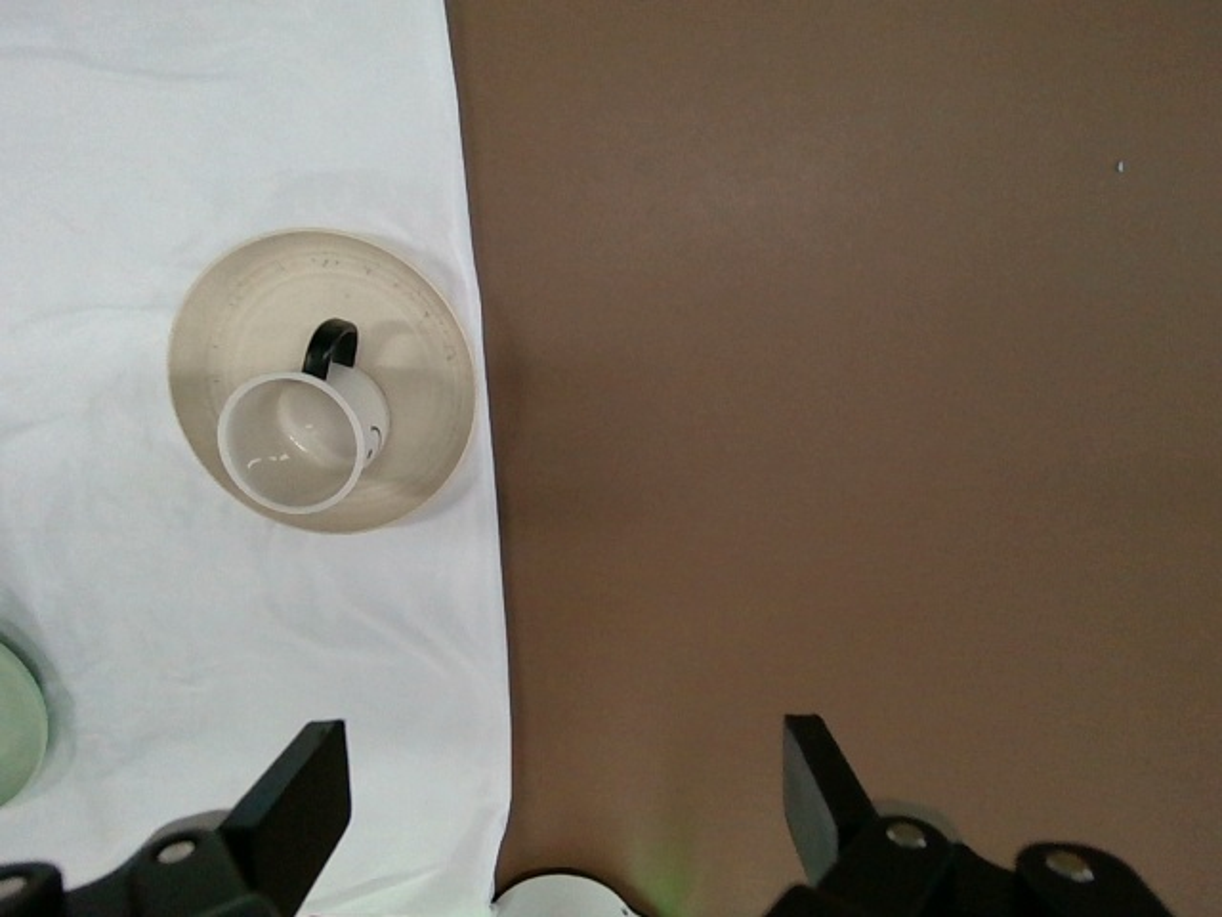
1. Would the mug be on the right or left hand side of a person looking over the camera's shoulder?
Left
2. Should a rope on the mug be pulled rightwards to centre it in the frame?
Yes
